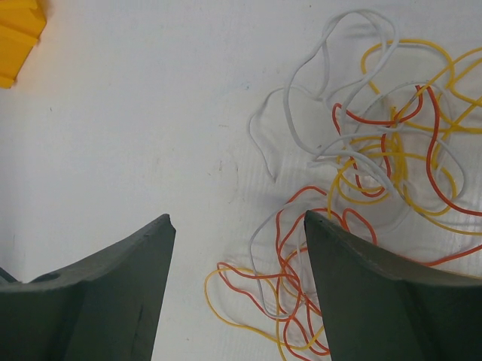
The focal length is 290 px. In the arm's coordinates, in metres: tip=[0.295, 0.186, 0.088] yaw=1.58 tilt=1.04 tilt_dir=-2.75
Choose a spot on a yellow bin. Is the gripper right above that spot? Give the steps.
Yellow bin: at (22, 18)
Spot straight below the gripper: (296, 212)
Error right in the image ≈ -0.362 m
Error up in the image ≈ 0.246 m
Image right, in the arm's axes = (cos(yaw), sin(yaw)) = (cos(1.58), sin(1.58)) = (-0.009, 1.000)
Image up, in the arm's axes = (-sin(yaw), cos(yaw)) = (-1.000, -0.009)
Move = error right * image right + error up * image up = -0.362 * (-0.009, 1.000) + 0.246 * (-1.000, -0.009) = (-0.243, -0.364) m
New position = tip + move = (0.295, 0.186) + (-0.243, -0.364) = (0.052, -0.178) m
Length of the move = sqrt((-0.243)^2 + (-0.364)^2) = 0.438 m
Lined up (within 0.02 m)? 0.438 >= 0.02, so no
